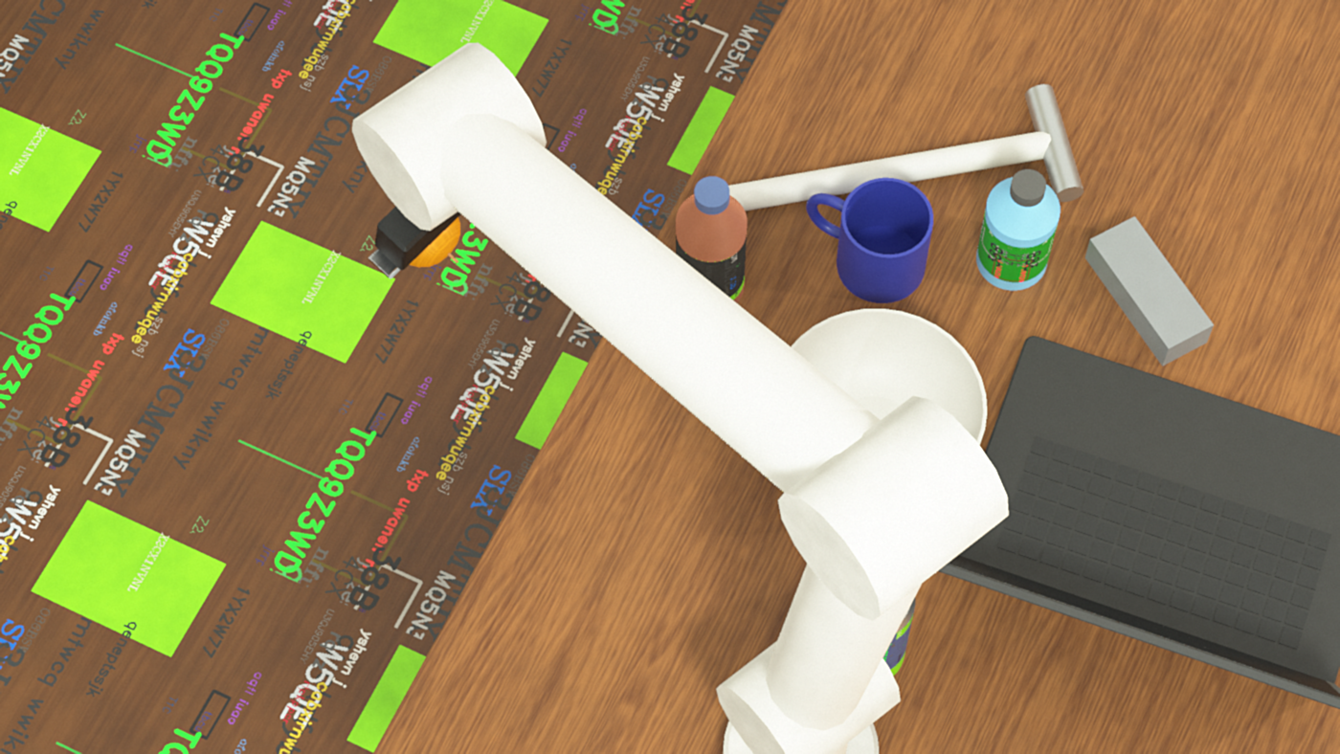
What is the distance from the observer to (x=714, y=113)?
3.278 m

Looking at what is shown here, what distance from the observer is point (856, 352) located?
2.441 meters

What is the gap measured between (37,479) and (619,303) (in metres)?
1.403

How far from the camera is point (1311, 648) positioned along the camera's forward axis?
2333mm

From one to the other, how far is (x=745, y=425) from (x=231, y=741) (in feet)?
4.365

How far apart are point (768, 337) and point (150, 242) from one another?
155.6 cm

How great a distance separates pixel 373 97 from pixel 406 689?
2.427 feet

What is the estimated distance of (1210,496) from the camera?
7.850ft

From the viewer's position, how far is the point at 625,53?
3315mm

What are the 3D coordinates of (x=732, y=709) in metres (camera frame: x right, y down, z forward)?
(0.048, 0.257, 2.153)

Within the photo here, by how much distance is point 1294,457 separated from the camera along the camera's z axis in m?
2.409

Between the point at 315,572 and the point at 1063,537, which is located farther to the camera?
the point at 315,572

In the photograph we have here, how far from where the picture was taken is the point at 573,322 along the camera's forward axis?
10.360 feet

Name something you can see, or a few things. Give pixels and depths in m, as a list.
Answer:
- block (1149, 291): 2.455 m

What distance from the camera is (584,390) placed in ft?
8.043

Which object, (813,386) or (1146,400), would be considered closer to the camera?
(813,386)

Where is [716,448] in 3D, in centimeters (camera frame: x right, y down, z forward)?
(4.0, 6.2, 242.7)
